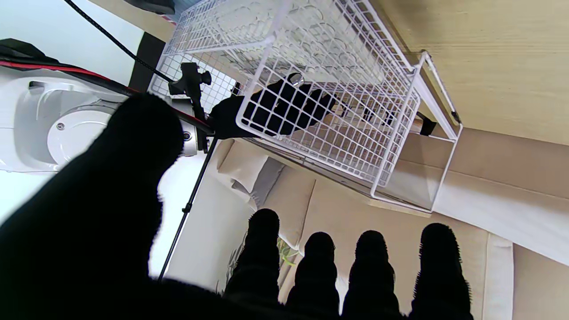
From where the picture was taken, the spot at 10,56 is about 20.6 cm away.
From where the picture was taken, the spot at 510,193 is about 36.6 cm away.
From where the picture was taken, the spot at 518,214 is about 35.6 cm away.
